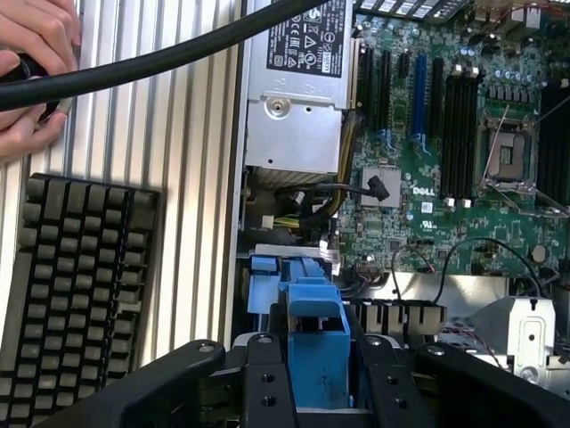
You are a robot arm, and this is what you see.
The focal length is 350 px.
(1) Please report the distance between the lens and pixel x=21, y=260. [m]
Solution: ~0.330 m
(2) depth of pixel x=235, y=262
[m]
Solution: ~0.236 m
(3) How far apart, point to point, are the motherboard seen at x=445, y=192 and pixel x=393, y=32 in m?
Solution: ~0.189 m
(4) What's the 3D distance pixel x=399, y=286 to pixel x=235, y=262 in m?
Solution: ~0.244 m
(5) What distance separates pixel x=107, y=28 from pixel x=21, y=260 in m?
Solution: ~0.254 m
